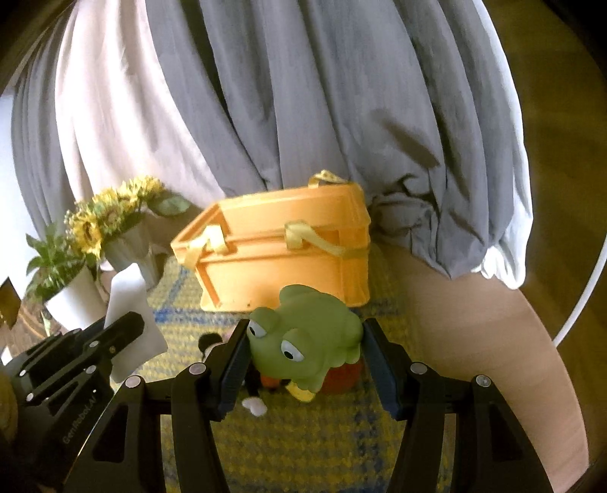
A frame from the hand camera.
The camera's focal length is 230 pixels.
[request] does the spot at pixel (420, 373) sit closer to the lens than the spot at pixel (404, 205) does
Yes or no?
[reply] Yes.
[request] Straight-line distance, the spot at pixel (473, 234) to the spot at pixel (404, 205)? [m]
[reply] Around 0.164 meters.
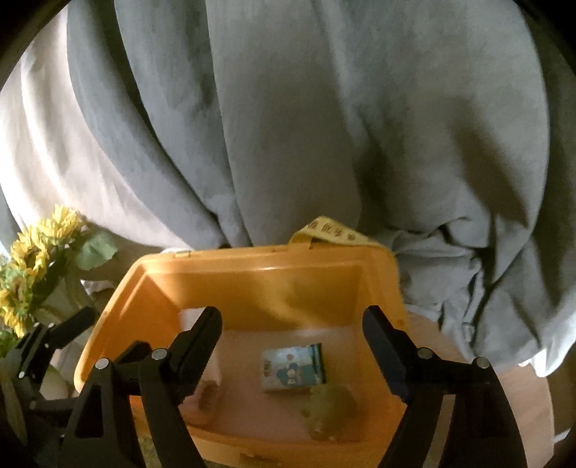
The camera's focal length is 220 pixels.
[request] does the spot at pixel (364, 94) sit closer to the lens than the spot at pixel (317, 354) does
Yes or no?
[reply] Yes.
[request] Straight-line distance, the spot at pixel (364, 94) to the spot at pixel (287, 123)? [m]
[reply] Around 0.100 meters.
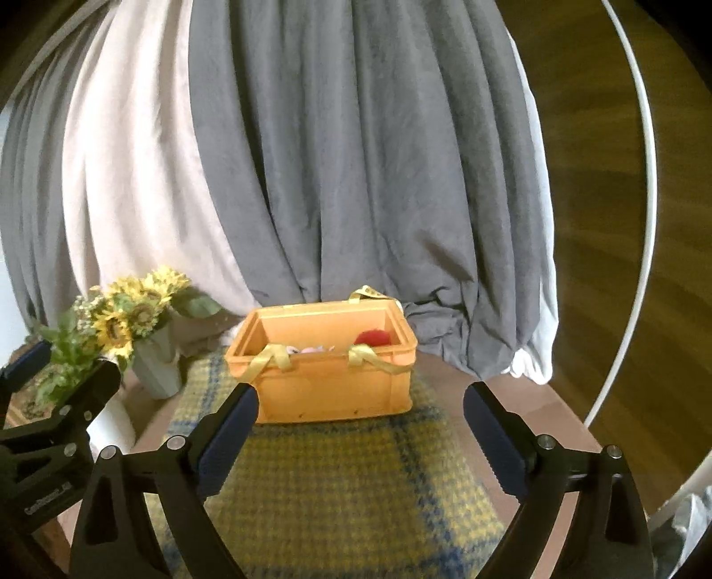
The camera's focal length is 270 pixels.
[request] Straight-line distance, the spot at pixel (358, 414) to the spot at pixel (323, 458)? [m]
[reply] Around 0.098 meters.
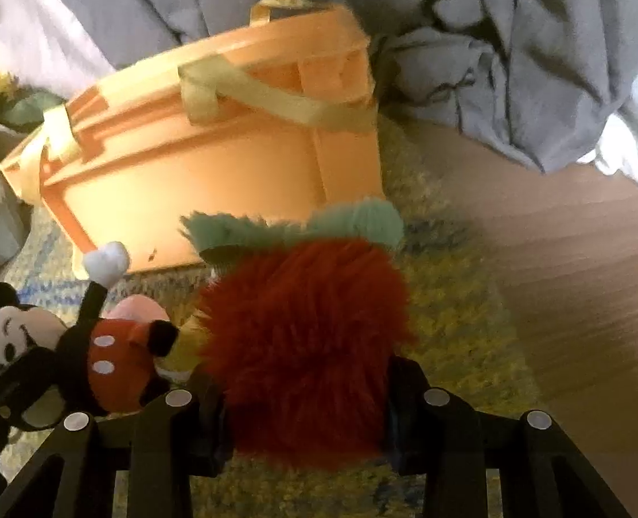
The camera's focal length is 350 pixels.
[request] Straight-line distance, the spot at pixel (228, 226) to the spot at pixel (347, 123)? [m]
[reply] Around 0.129 meters.
